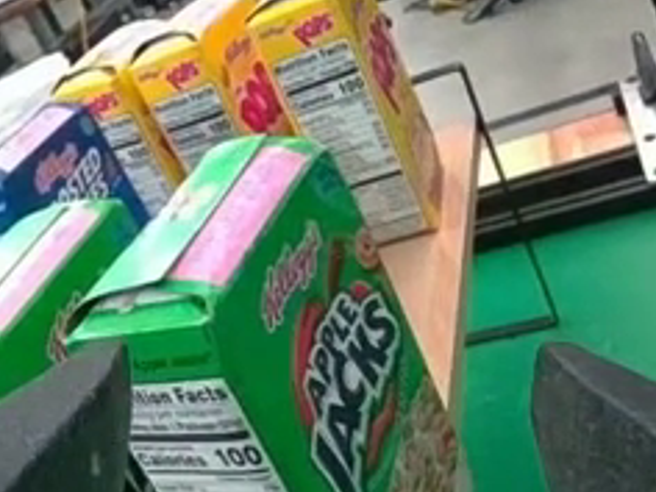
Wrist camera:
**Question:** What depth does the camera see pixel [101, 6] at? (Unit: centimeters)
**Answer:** 471.2 centimeters

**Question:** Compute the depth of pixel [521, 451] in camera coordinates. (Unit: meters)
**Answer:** 0.491 meters

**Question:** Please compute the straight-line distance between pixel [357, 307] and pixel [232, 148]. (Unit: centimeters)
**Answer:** 5.1 centimeters

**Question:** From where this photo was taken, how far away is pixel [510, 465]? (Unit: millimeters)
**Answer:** 487 millimeters

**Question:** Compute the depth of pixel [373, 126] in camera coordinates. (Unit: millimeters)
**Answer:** 391 millimeters

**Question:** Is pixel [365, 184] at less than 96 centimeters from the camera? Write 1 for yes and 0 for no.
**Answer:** 1

